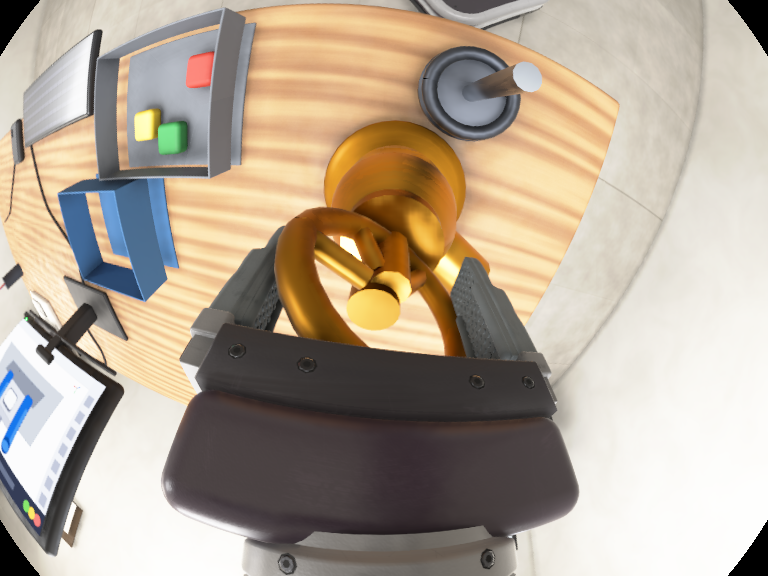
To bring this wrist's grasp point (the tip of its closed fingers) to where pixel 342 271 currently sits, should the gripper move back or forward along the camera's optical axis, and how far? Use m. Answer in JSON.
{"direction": "back", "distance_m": 0.034}

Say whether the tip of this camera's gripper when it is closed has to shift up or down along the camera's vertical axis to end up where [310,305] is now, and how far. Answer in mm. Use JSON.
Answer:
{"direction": "down", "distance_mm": 20}

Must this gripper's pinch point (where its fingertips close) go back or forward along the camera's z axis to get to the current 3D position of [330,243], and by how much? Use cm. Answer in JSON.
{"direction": "back", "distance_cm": 3.7}

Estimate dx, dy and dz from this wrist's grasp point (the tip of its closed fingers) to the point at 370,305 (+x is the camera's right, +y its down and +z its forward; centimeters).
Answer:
(-0.4, 2.4, -1.6)

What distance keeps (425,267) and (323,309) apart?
4.04 inches

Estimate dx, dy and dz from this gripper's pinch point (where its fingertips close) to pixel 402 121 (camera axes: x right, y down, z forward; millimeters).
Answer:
(22, -158, 91)

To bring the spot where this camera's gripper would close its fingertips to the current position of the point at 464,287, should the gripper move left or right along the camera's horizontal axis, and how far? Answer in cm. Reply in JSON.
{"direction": "right", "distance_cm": 4.7}

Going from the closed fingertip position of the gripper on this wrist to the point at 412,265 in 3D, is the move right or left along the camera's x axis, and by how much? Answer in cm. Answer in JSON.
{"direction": "right", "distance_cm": 2.1}

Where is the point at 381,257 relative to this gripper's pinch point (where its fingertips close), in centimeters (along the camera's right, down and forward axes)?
(0.1, -0.1, -1.2)

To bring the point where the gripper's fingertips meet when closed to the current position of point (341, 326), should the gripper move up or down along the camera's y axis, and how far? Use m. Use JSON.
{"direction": "down", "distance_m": 0.027}

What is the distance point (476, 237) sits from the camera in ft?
1.099

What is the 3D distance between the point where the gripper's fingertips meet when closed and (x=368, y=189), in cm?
5.7

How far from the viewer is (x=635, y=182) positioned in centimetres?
85.2

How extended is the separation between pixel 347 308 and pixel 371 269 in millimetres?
27

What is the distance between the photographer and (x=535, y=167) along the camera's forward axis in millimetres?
273

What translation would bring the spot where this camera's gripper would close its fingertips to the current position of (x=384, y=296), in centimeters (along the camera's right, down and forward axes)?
(0.3, 1.9, -2.0)

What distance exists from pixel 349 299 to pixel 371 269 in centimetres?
2.1

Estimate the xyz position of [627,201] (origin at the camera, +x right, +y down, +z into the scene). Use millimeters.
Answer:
(1224, -435, 917)

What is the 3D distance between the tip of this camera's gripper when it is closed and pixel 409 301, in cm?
25.4

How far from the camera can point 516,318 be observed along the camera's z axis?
10.9 centimetres
